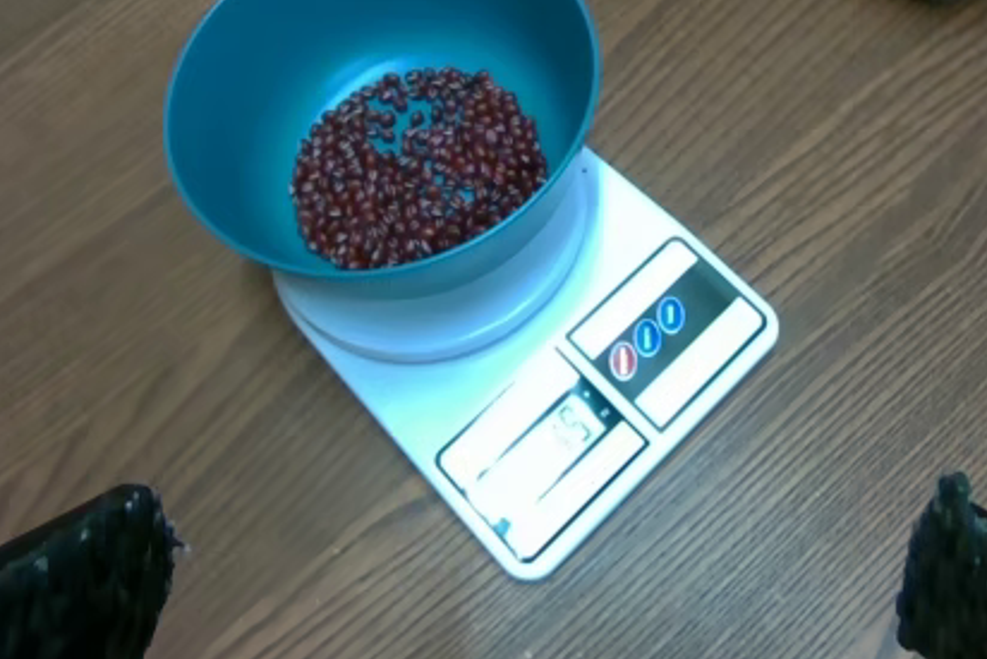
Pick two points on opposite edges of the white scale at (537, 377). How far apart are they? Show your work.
Physical size ≈ 15.0 cm
Opposite edges: (395, 441), (641, 195)
Apparent size = sqrt((641 - 395)^2 + (441 - 195)^2) = 348 px
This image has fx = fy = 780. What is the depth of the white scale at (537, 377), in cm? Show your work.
Distance = focal length * physical size / apparent size = 780 * 15.0 / 348 = 33.6 cm
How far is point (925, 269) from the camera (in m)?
0.35
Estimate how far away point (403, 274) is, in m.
0.27
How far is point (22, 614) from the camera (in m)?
0.07
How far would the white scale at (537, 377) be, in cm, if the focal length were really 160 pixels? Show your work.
Distance = focal length * physical size / apparent size = 160 * 15.0 / 348 = 6.9 cm
